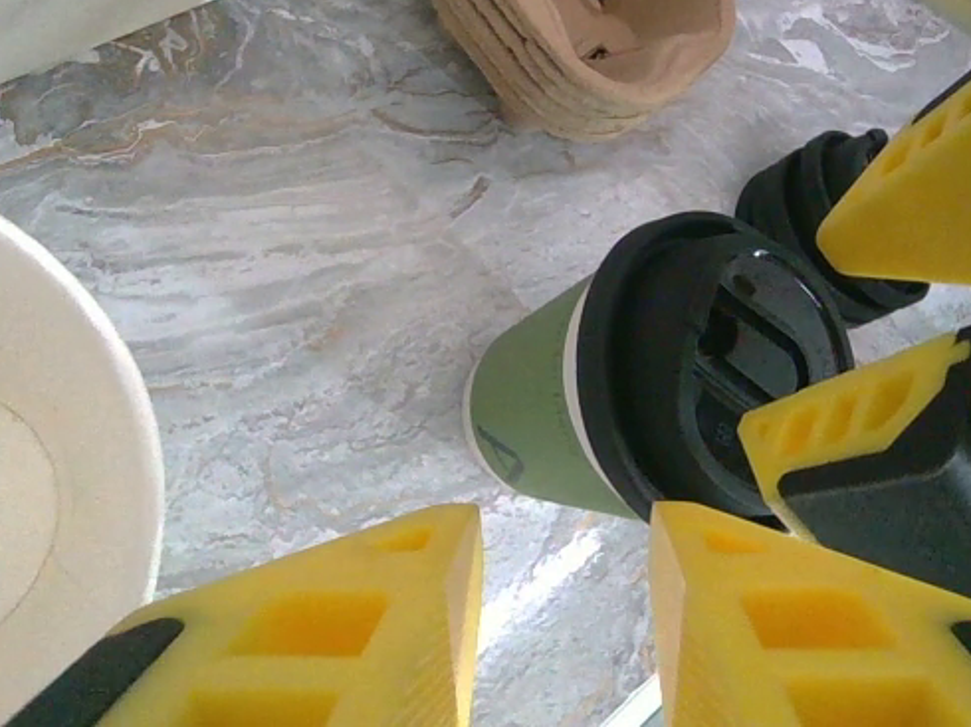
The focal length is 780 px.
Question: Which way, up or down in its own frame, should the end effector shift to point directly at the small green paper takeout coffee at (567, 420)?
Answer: down

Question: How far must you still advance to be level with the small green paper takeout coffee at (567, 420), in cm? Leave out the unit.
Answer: 9.1

